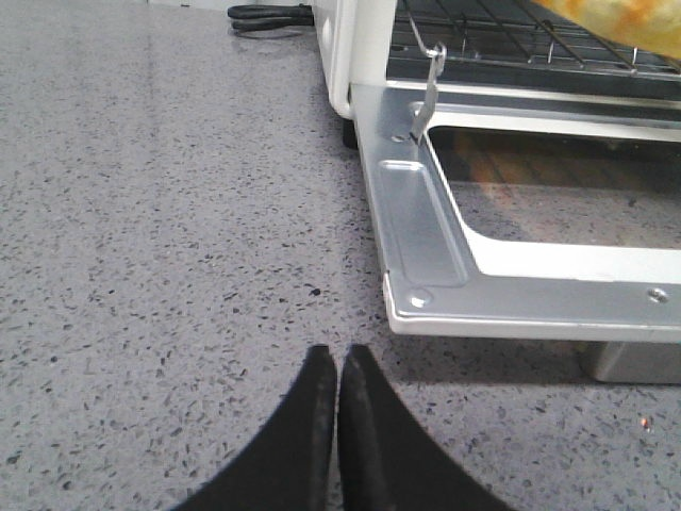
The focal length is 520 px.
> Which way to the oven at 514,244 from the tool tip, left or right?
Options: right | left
right
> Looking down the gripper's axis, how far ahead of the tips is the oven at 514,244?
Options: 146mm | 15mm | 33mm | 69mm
69mm
